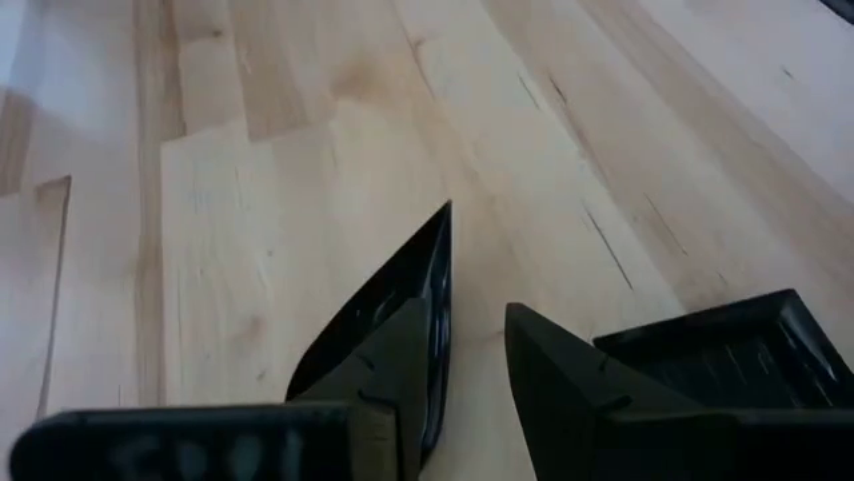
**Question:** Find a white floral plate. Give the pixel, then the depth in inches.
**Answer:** This image doesn't seem to have a white floral plate in it.

**Question:** Work out how far left or right the square plate at [727, 349] is from the claw. Give it in inches. Tell me briefly.
**Answer:** About 3.2 in to the right, I think.

